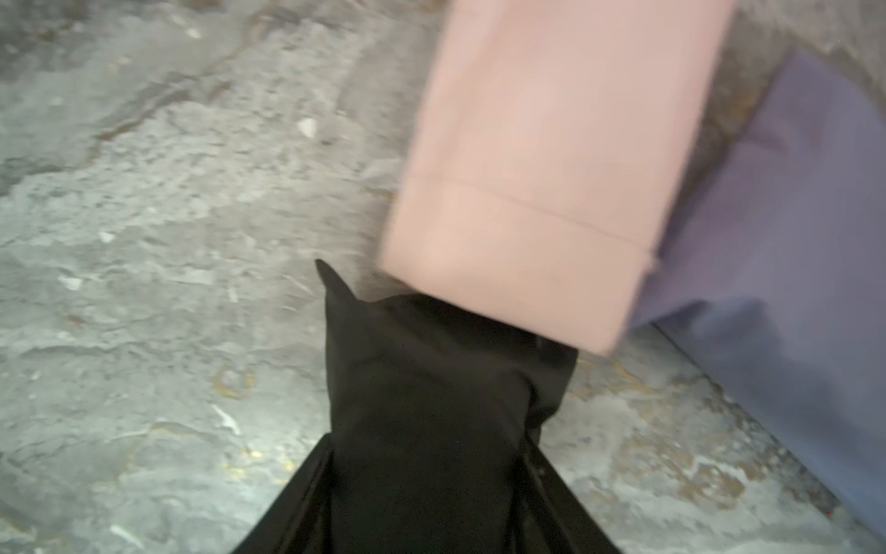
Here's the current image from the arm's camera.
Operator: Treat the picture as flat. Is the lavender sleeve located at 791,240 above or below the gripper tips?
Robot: above
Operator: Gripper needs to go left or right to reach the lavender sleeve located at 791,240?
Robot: right
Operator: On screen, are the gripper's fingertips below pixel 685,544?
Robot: no
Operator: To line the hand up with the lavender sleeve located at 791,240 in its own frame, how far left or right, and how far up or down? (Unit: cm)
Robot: right by 8.5 cm, then up by 6.2 cm
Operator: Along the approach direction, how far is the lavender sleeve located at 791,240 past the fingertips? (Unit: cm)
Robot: 0.7 cm
